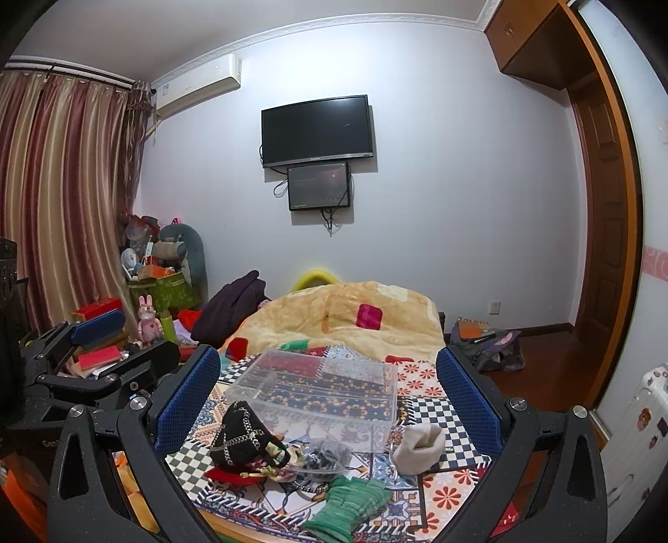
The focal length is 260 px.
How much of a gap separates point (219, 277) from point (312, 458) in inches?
73.86

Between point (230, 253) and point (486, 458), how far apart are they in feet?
6.352

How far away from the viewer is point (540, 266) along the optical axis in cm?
143.5

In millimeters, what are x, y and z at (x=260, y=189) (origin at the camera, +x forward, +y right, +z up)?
(1712, -467, 620)

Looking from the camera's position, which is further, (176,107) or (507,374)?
(176,107)

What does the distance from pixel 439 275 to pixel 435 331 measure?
35.13 inches

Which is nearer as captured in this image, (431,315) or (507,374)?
(431,315)

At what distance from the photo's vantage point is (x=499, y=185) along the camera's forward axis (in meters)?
1.382

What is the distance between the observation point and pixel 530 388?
3.406 ft

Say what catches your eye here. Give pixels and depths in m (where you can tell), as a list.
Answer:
- soft white sock (419, 442): 0.258 m
- matt printed cloth bedspread (434, 393)
- clear plastic box (317, 393)
- ribbed green knit glove (355, 499)

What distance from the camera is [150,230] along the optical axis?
69.92 inches

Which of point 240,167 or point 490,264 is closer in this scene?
point 490,264

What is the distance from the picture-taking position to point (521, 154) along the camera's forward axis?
1281 millimetres

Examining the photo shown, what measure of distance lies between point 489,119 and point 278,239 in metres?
1.759

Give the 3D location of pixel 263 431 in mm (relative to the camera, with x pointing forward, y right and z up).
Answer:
(283, -81, -198)

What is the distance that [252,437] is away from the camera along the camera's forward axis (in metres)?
0.271

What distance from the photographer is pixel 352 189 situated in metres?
1.597

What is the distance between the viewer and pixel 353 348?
28.77 inches
